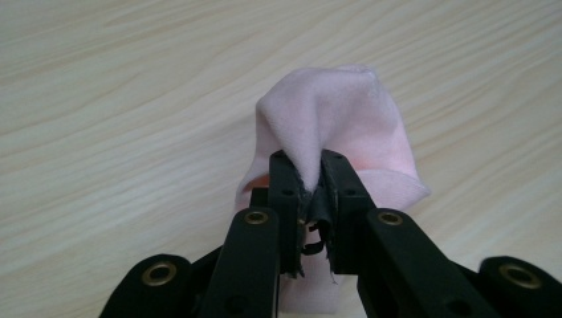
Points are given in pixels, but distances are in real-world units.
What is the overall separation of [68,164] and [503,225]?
0.241m

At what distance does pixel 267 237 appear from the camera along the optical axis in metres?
0.064

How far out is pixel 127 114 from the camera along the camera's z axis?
168 millimetres

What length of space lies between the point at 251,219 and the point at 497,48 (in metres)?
0.228

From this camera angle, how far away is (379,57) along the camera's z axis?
0.193 m

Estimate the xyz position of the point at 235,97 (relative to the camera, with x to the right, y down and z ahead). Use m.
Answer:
(-0.028, -0.038, 0.176)

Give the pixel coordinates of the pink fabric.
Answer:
[338, 125]

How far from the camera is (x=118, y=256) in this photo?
14.1 cm

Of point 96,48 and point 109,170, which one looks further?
point 96,48

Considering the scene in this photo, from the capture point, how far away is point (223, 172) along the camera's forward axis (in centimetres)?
15.9

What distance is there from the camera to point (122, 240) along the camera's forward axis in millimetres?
144

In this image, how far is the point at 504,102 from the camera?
0.187m

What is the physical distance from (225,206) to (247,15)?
0.133 meters

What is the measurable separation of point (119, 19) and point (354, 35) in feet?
0.523

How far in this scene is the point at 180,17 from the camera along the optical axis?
0.195 meters

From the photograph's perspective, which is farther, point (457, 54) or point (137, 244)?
point (457, 54)

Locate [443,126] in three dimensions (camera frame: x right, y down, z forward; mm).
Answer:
(101, -20, 178)

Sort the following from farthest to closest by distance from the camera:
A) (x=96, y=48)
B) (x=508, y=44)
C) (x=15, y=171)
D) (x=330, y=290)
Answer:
1. (x=508, y=44)
2. (x=96, y=48)
3. (x=15, y=171)
4. (x=330, y=290)
